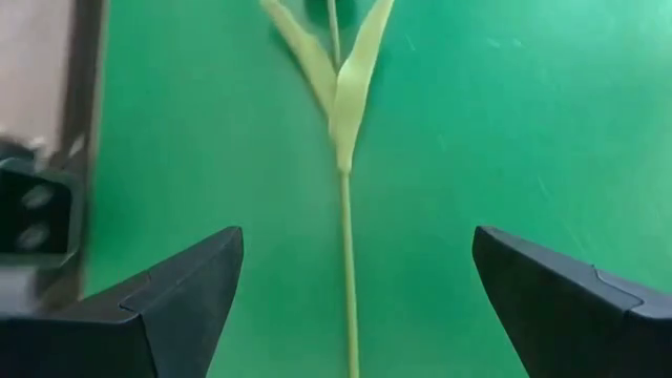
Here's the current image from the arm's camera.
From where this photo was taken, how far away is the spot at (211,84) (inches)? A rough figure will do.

8 in

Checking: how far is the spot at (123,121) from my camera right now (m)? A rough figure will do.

0.20 m

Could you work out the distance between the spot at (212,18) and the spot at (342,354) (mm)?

212 mm

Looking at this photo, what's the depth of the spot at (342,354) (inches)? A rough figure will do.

7 in

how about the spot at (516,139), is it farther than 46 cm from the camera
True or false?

false

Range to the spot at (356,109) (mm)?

195 mm

